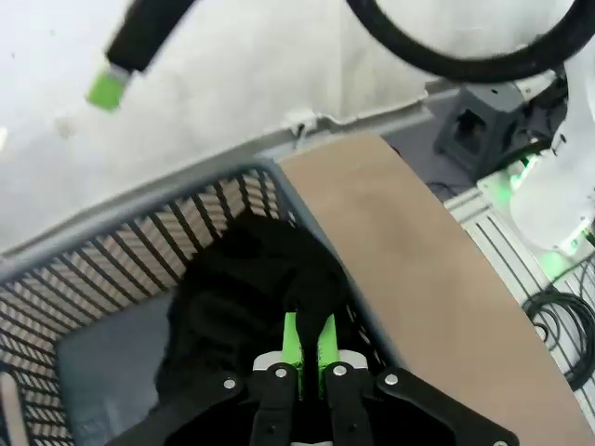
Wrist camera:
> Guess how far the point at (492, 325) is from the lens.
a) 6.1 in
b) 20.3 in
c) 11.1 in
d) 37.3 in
c)
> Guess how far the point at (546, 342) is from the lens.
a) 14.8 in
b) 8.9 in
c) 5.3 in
a)
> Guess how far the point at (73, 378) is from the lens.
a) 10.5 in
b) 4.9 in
a)
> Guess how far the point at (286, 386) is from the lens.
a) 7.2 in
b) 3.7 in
b)
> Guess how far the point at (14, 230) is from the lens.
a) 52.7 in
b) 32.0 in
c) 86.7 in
a)
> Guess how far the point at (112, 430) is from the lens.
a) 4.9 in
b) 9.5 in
b)
